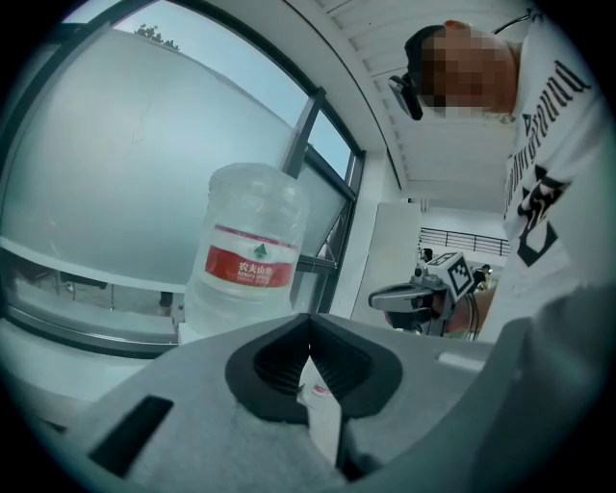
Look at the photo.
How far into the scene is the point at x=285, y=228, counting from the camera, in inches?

12.4 in.

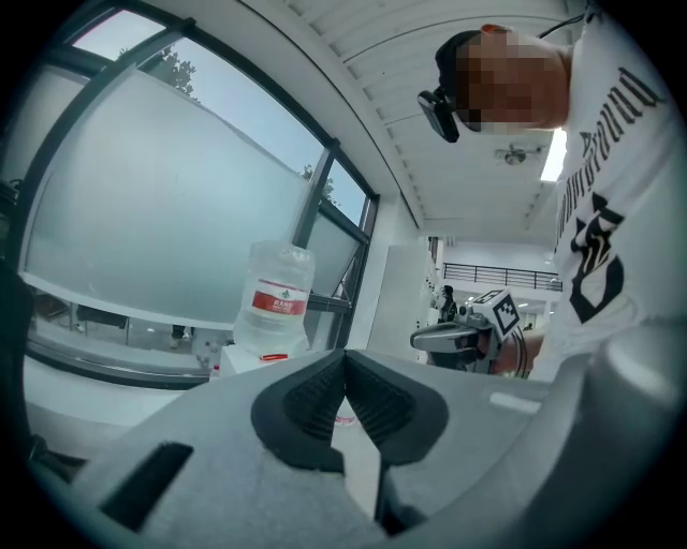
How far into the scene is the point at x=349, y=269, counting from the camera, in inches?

75.7 in.

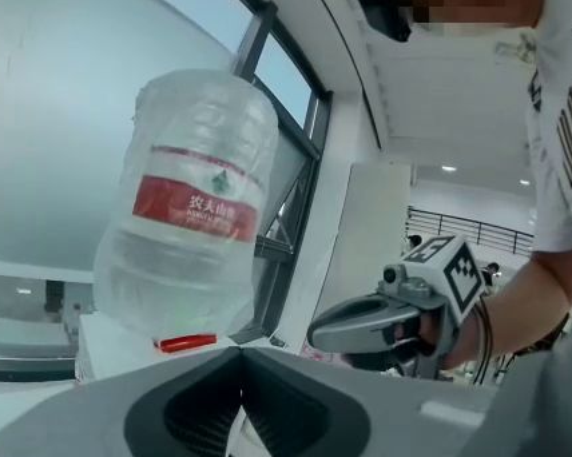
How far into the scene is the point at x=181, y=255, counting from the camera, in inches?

9.3 in.

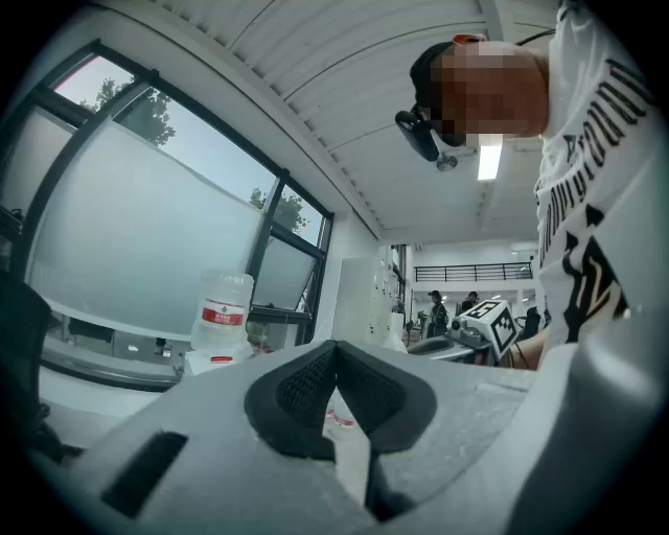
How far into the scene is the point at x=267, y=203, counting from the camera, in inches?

57.7 in.

